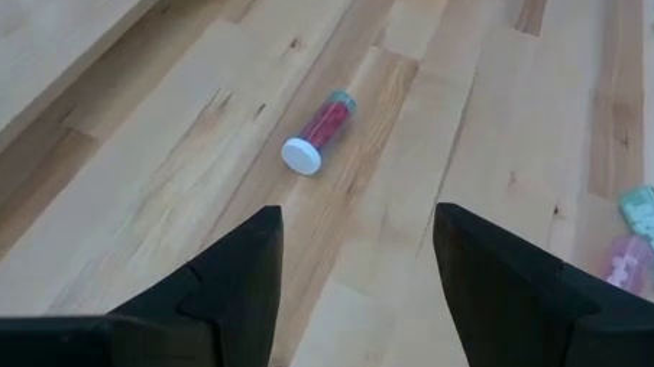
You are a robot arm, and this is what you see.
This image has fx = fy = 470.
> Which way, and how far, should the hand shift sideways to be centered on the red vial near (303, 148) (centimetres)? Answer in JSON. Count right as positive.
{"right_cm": -1.9}
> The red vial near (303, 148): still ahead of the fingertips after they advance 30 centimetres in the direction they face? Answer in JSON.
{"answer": false}
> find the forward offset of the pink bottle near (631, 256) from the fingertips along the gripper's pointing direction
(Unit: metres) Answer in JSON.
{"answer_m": 0.146}
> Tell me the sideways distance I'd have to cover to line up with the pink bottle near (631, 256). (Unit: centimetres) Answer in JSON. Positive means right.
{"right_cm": 18.1}
